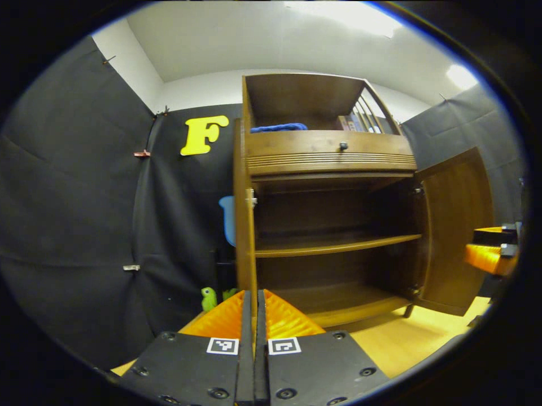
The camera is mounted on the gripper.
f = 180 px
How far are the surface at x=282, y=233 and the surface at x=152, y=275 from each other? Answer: 73.1 centimetres
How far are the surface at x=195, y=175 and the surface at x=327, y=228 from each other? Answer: 74.5 centimetres
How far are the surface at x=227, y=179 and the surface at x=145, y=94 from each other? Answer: 164.5 centimetres
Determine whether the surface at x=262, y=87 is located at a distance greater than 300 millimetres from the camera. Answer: Yes
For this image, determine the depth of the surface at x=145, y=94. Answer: 124.6 centimetres
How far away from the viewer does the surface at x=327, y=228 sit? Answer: 77.4 centimetres
